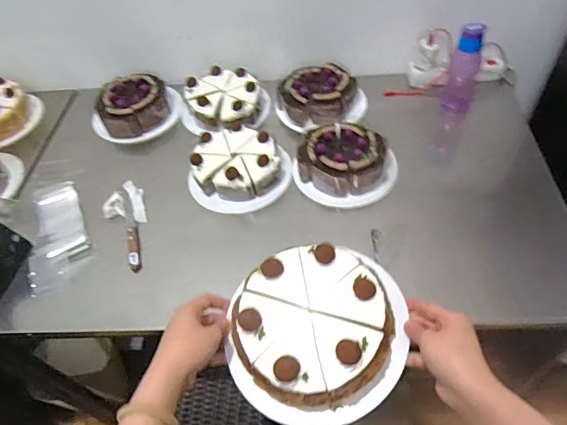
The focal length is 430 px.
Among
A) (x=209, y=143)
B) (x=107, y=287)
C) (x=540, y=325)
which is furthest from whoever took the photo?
(x=209, y=143)

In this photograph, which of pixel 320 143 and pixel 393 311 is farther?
pixel 320 143

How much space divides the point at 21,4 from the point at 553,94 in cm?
119.9

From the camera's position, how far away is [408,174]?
1.135 m

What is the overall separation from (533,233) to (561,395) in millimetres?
565

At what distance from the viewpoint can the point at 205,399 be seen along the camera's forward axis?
90.6 cm

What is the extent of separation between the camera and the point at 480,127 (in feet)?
3.328

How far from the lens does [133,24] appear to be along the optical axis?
3.386 feet

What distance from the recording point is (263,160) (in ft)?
2.610

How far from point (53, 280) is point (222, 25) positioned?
0.658 m

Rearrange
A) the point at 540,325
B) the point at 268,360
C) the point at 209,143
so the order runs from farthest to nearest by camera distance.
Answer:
the point at 209,143 > the point at 540,325 > the point at 268,360

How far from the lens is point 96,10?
39.90 inches

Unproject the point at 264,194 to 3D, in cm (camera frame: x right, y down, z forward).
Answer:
(-3.5, -3.6, 84.9)

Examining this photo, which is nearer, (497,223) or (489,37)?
(489,37)

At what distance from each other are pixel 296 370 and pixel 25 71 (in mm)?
1003

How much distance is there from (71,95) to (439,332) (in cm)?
102.4

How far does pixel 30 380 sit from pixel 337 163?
83.4 centimetres

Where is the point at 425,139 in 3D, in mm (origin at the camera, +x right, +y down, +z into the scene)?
(367, -187, 1074)

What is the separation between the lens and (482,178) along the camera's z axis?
3.472 ft

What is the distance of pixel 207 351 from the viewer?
17.74 inches

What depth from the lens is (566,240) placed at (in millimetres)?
993

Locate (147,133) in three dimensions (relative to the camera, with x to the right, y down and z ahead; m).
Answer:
(-0.298, -0.175, 0.965)
